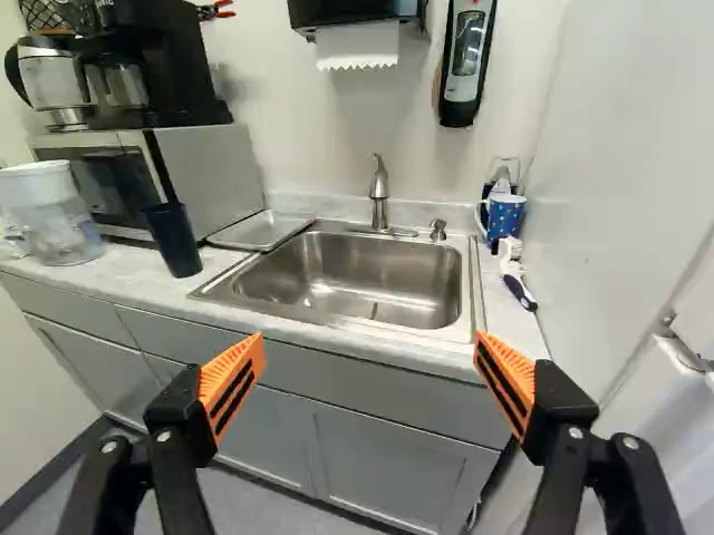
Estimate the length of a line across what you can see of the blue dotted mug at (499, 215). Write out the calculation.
Physical size: about 13.1 cm
Edge pixels: (494, 241), (504, 193)
Size in the image = sqrt((504 - 494)^2 + (241 - 193)^2) = 49 px
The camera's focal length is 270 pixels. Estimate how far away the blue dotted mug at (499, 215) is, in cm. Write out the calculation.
Depth = focal length * physical size / size in the image = 270 * 13.1 / 49 = 72.2 cm
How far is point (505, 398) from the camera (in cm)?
13.9
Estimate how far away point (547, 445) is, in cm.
10.9
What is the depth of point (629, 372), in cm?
25.0
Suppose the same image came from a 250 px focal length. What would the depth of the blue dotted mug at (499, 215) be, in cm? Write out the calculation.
Depth = focal length * physical size / size in the image = 250 * 13.1 / 49 = 66.8 cm
